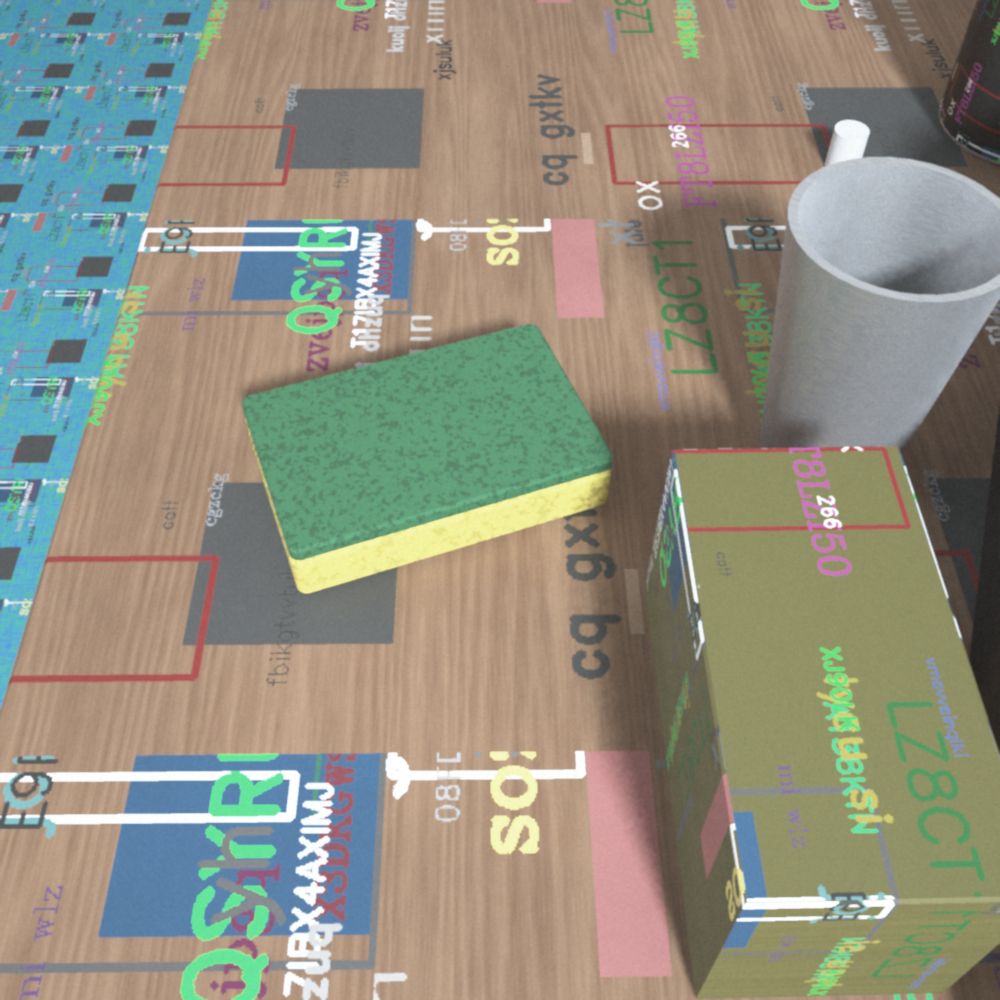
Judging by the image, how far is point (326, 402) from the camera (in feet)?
1.238

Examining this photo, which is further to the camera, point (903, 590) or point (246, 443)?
point (246, 443)

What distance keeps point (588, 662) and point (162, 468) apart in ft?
0.543

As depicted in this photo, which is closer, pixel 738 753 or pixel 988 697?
pixel 738 753

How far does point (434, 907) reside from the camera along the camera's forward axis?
0.972ft

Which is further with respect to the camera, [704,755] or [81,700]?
[81,700]

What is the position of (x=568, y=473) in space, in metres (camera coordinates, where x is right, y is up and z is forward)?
(0.022, 0.009, 0.359)

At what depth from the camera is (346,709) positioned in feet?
1.092

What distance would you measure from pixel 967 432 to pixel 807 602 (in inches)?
6.62

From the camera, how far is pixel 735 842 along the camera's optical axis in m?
0.236

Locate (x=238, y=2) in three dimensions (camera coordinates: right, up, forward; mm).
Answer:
(-140, 266, 595)

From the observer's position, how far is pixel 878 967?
26.3cm

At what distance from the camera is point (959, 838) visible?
236mm

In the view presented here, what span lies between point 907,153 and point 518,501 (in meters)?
0.285

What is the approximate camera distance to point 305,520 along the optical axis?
13.62 inches

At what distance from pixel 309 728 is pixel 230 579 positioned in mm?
62

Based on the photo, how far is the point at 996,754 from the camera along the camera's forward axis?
0.815ft
